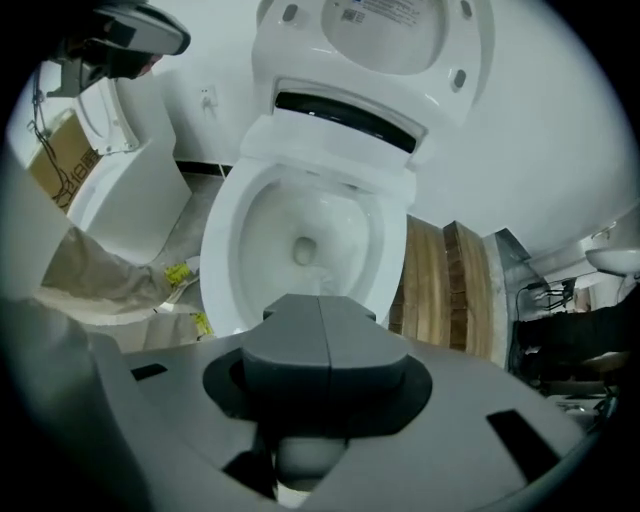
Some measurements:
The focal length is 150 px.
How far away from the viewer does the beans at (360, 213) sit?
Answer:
I can't spot any beans.
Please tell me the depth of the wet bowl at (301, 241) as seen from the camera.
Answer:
around 49.8 cm
